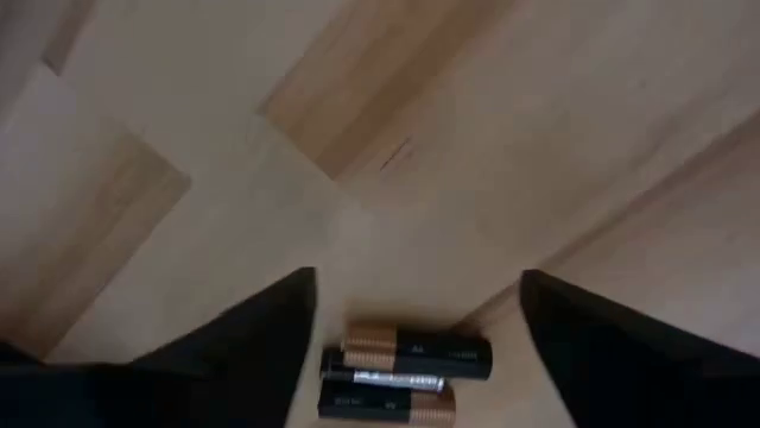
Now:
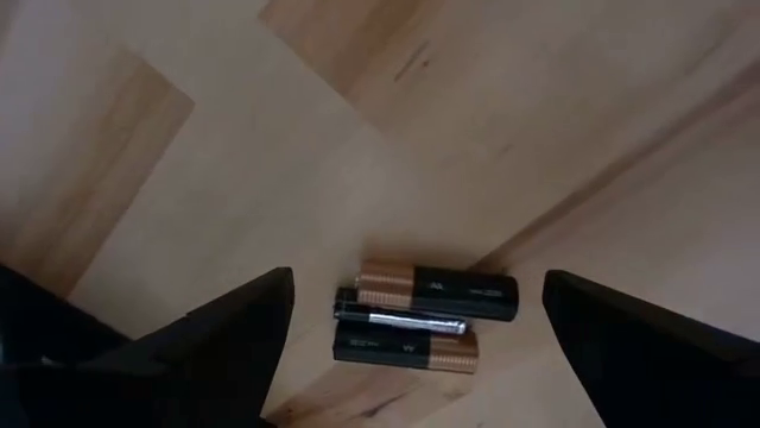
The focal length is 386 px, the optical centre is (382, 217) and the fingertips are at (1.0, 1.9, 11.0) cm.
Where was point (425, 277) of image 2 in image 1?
[407, 341]
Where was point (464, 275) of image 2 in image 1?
[443, 337]
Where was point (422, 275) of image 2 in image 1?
[404, 338]
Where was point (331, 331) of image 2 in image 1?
[317, 390]
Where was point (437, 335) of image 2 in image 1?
[417, 393]
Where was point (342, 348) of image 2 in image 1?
[327, 406]
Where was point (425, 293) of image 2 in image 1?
[407, 354]
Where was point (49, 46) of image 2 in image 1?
[52, 127]
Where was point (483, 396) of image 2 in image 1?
out of view
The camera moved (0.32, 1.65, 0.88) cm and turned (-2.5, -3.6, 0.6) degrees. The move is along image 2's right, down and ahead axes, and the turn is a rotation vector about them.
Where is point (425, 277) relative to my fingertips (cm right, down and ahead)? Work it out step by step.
Match in image 1: (407, 341)
Lens distortion: small
With the camera's turn undone = (407, 341) rotated by (2.5, 3.6, -0.6) degrees = (432, 323)
Disparity in y = 323 - 277 = 46 px
Pixels from centre = 323 - 217 = 106 px
Depth = (focal length * move down - pixels from centre * move ahead) / disparity = (386 * 1.65 - 106 * 0.88) / 46 = (636.9 - 93.28) / 46 = 543.62 / 46 = 11.8 cm
Right of the camera = (x - centre x) * depth / focal length = (425 - 382) * 11.8 / 386 = 1.3 cm
Down from the camera = (y - centre y) * depth / focal length = (277 - 217) * 11.8 / 386 = 1.8 cm
Offset = (right, down, depth) - fingertips = (1.3, 1.8, 11.8) - (1.0, 1.9, 11.0) = (0.3, -0.1, 0.8) cm
If I closed now, would that point be between the fingertips? maybe
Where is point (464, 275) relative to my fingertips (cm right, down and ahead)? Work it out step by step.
Match in image 1: (443, 337)
Lens distortion: small
With the camera's turn undone = (443, 337) rotated by (2.5, 3.6, -0.6) degrees = (468, 319)
Disparity in y = 319 - 275 = 44 px
Pixels from centre = 319 - 217 = 102 px
Depth = (focal length * move down - pixels from centre * move ahead) / disparity = (386 * 1.65 - 102 * 0.88) / 44 = (636.9 - 89.76) / 44 = 547.14 / 44 = 12.4 cm
Right of the camera = (x - centre x) * depth / focal length = (464 - 382) * 12.4 / 386 = 2.6 cm
Down from the camera = (y - centre y) * depth / focal length = (275 - 217) * 12.4 / 386 = 1.9 cm
Offset = (right, down, depth) - fingertips = (2.6, 1.9, 12.4) - (1.0, 1.9, 11.0) = (1.6, 0.0, 1.4) cm
If I closed now, would that point be between the fingertips? maybe
